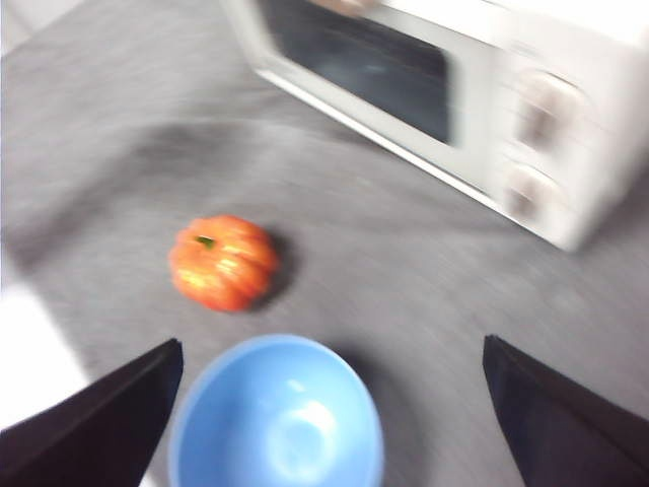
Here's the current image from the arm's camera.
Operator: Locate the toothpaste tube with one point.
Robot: Not in the image
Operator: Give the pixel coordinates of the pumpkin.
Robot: (222, 261)
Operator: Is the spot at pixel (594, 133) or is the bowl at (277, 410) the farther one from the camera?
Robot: bowl at (277, 410)
